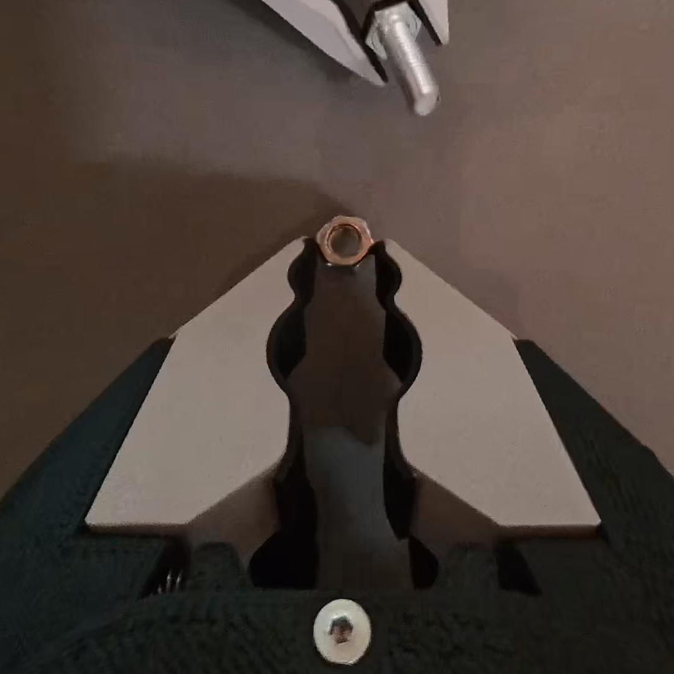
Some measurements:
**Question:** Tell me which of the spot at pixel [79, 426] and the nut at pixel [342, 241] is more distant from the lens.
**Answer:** The nut at pixel [342, 241].

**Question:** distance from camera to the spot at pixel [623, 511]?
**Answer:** 6.7 centimeters.

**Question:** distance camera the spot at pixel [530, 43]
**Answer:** 17.6 centimeters.

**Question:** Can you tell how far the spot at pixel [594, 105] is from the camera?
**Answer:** 17.1 centimeters.

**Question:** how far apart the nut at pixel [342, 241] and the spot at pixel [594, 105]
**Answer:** 10.8 centimeters.

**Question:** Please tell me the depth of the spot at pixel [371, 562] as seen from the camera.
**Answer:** 14.7 centimeters.

